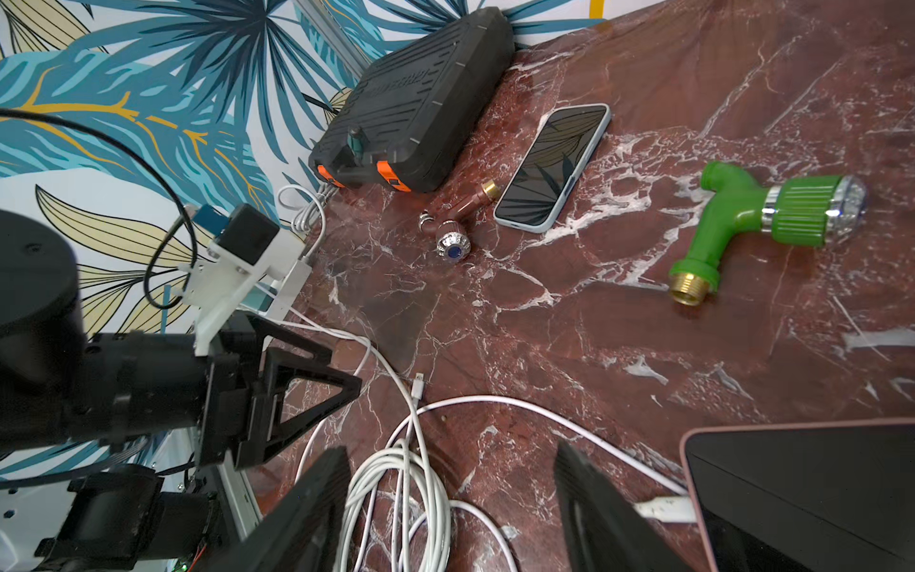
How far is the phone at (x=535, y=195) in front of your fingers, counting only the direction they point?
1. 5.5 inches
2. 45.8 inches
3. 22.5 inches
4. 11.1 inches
4
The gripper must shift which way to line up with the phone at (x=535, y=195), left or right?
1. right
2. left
1
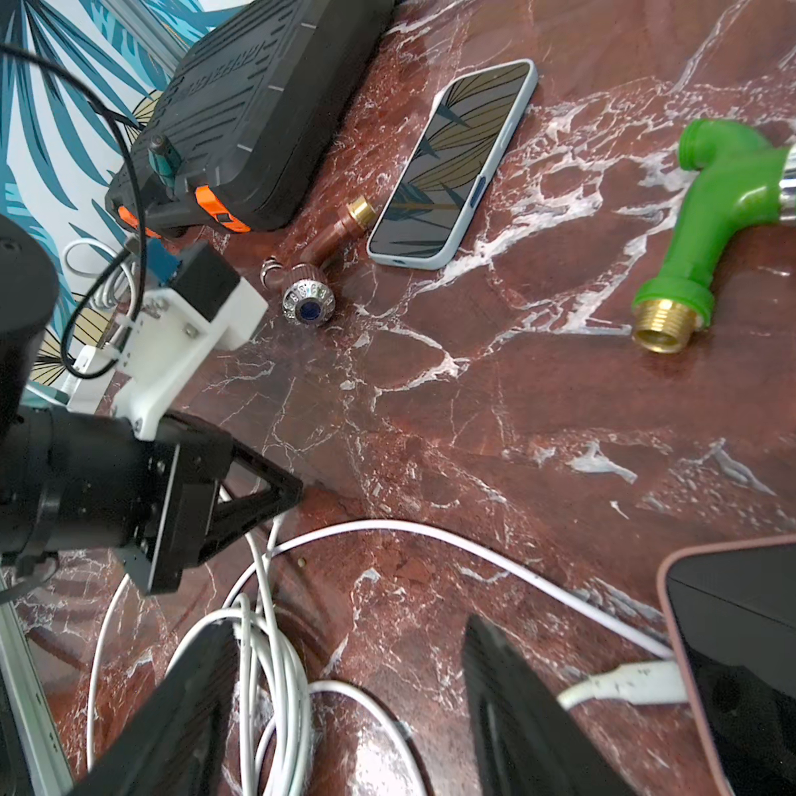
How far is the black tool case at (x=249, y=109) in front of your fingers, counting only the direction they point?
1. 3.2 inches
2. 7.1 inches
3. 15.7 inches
3
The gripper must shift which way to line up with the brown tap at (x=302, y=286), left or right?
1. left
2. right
1
